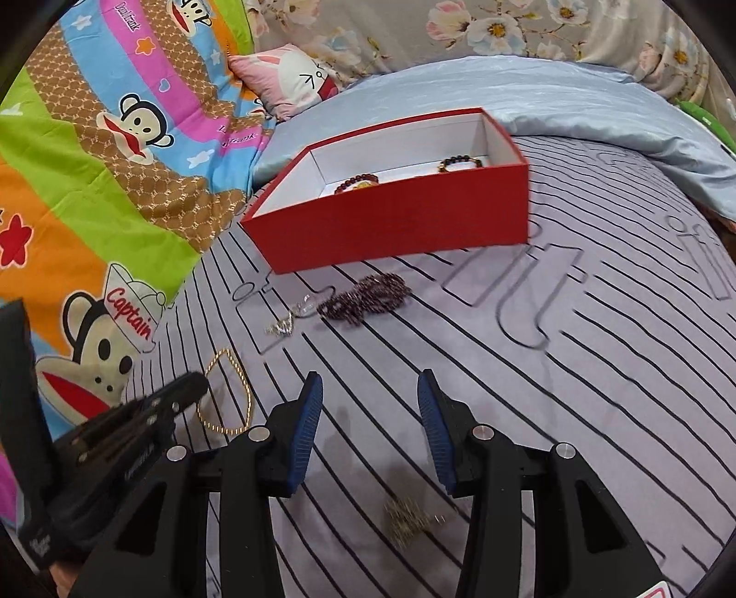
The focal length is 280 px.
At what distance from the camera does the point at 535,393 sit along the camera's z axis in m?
0.127

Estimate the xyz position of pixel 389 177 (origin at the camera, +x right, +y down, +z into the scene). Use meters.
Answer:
(0.024, -0.160, 0.318)

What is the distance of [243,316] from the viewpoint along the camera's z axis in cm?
24.2

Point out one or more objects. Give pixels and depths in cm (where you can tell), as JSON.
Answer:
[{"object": "pink pillow", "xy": [290, 81], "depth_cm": 70.6}, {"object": "small gold ornament", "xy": [407, 518], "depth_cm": 11.0}, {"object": "pale blue quilt", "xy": [575, 92]}]

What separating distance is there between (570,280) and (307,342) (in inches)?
7.42

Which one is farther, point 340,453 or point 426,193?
point 426,193

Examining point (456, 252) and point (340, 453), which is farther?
point (456, 252)

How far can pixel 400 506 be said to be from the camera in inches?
4.53

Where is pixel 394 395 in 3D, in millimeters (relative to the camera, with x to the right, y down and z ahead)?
(14, 48, 154)

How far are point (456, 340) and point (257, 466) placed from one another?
0.426 ft

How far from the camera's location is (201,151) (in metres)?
0.471

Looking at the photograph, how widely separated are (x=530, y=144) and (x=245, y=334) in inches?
15.78

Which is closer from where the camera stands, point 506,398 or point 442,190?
point 506,398

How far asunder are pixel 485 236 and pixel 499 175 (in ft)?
0.166

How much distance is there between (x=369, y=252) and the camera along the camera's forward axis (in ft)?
0.737

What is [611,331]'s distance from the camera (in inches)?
4.92

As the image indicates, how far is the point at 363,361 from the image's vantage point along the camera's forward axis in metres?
0.173

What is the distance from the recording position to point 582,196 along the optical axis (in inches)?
7.79
